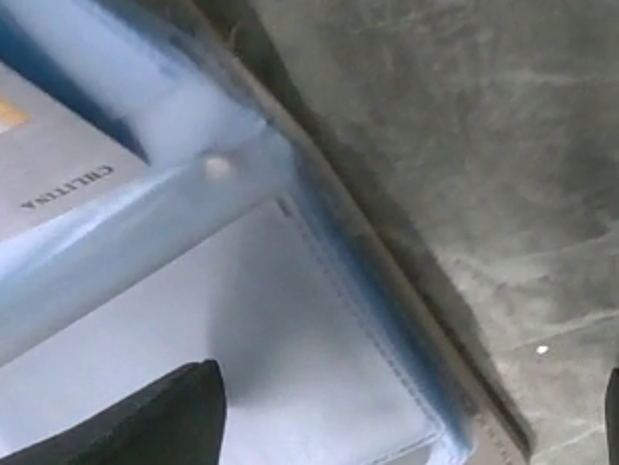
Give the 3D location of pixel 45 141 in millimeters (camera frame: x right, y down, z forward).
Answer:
(-40, -14, 142)

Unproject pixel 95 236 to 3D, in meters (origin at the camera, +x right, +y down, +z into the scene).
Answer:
(-0.038, 0.001, 0.165)

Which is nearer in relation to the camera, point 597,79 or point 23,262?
point 597,79

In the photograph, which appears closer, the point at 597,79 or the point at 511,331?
the point at 597,79

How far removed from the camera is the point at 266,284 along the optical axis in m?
0.152

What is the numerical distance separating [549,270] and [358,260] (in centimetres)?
3.3

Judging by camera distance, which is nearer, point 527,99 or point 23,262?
point 527,99

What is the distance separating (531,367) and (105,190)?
0.266 feet

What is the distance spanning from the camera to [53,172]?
0.148 meters

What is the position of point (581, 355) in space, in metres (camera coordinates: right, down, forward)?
(0.049, 0.022, 0.150)

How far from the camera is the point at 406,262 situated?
6.09 inches

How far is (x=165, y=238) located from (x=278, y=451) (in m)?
0.044

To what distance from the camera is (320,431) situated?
159 mm

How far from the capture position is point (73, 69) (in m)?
0.136

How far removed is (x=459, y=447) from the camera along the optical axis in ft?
0.504

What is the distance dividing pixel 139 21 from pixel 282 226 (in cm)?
3.9

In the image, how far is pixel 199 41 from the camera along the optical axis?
0.145 meters

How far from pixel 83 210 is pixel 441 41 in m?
0.069

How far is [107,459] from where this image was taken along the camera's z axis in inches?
4.05

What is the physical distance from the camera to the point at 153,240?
159mm

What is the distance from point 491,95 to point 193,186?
2.09 inches
